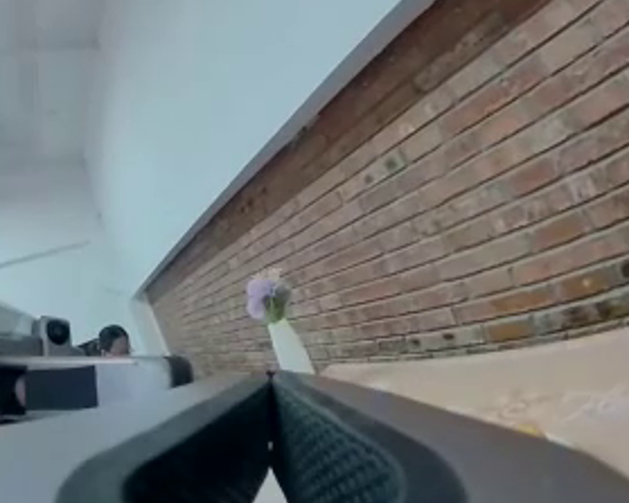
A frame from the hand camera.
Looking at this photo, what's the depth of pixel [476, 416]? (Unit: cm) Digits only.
50.2

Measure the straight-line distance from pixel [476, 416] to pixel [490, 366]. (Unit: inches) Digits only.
5.9

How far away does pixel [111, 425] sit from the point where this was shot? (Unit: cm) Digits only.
6.8

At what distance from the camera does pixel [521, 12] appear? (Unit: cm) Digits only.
53.8

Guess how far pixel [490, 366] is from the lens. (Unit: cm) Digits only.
62.2

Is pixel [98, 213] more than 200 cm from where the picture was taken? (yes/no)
yes

